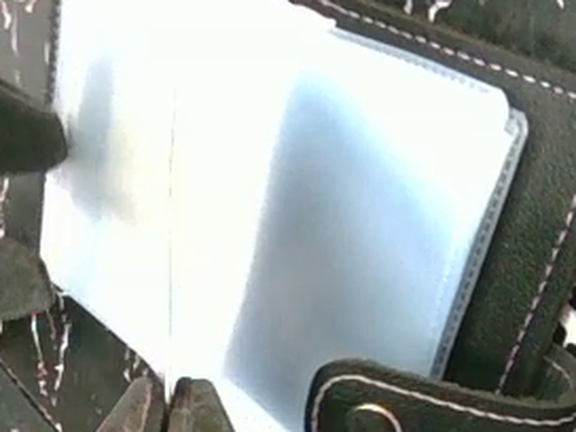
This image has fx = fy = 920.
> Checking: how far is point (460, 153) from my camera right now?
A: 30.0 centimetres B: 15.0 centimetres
B: 15.0 centimetres
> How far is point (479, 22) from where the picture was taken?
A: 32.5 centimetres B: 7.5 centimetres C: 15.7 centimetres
C: 15.7 centimetres
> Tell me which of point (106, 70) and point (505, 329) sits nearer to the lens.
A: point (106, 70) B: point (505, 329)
B: point (505, 329)
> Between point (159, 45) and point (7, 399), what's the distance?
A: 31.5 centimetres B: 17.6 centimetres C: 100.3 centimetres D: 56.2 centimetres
B: 17.6 centimetres
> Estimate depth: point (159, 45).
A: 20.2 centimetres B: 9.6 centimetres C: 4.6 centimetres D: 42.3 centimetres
A: 20.2 centimetres
